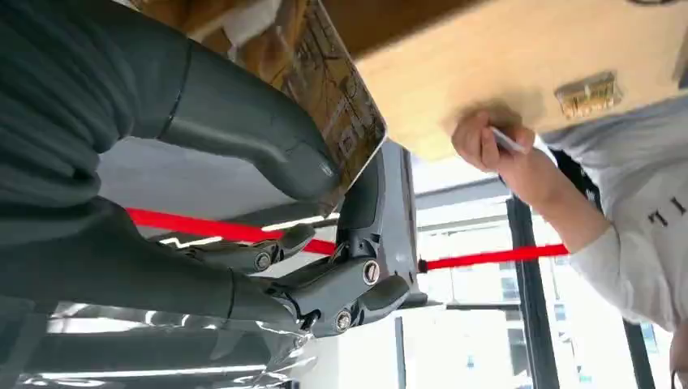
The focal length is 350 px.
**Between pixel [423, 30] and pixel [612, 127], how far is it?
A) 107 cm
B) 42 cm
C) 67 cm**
C

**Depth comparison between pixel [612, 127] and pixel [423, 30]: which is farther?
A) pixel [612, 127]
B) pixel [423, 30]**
A

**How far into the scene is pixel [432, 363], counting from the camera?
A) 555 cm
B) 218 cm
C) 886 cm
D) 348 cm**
D

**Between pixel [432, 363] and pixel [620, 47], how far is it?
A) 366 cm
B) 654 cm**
A

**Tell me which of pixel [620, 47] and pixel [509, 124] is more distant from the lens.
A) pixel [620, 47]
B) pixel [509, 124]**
B

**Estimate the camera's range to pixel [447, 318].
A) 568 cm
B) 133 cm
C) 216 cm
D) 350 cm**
D

